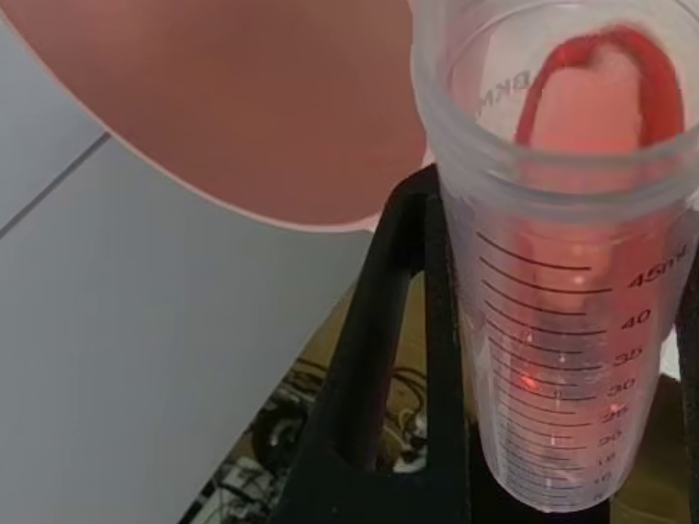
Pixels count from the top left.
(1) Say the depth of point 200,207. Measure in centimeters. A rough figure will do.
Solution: 55
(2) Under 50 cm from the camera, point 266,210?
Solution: yes
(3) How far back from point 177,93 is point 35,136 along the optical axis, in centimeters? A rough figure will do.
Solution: 12
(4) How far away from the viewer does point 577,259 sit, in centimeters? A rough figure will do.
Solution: 10
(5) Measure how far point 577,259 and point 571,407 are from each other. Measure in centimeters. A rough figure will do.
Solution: 3
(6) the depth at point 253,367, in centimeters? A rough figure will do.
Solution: 73
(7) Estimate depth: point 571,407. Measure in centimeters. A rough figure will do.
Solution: 12
